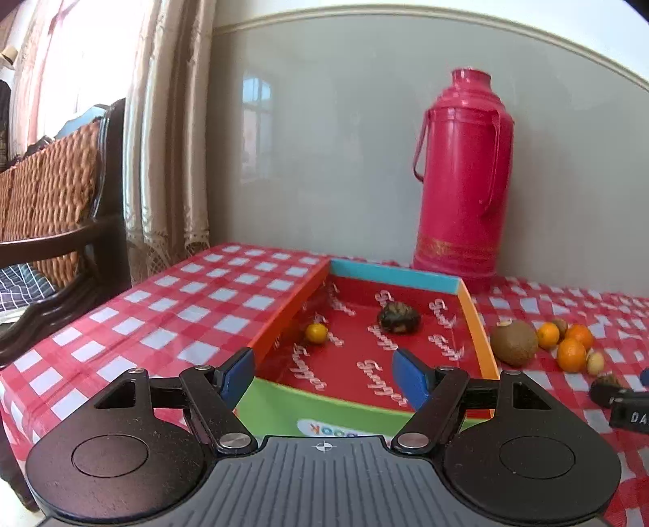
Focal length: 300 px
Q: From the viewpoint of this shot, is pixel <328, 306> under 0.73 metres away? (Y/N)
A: Y
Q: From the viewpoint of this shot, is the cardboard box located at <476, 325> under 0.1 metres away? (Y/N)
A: N
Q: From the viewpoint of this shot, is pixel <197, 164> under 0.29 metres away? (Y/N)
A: N
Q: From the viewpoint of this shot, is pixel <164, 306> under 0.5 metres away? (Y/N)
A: Y
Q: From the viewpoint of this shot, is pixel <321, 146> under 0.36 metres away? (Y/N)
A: N
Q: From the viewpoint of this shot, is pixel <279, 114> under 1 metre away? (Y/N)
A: Y
